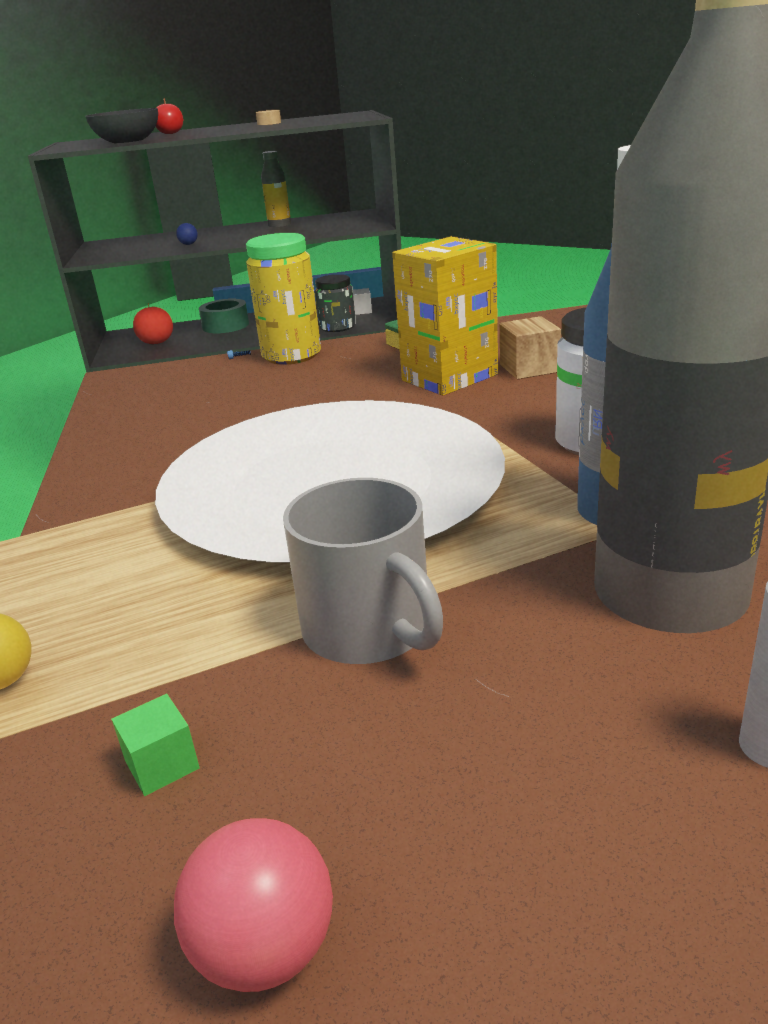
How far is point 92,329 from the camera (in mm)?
1797

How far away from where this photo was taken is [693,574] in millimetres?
436

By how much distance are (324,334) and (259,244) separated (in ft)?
3.122

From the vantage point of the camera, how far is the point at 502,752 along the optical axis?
1.282ft

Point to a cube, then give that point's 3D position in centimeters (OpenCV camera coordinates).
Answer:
(156, 744), at (-10.4, 10.6, 37.8)

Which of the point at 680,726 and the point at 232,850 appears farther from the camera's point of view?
the point at 680,726

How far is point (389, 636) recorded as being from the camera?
44.8cm

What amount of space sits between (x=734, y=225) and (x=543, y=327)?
44.7 cm

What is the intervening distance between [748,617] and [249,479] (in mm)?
372

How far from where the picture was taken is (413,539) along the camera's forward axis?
1.427ft

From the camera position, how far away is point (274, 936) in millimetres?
275

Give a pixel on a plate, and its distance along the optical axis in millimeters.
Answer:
(314, 449), 691 millimeters

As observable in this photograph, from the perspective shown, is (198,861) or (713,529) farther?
(713,529)

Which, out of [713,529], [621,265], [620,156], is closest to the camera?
[621,265]

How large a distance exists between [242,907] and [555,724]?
18.5 cm

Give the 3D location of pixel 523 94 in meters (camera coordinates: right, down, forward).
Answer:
(0.650, -1.946, 3.868)

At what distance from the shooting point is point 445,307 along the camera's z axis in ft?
2.444

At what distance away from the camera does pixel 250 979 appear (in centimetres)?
27.7

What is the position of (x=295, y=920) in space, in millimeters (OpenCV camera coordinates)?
(-30, 137, 279)
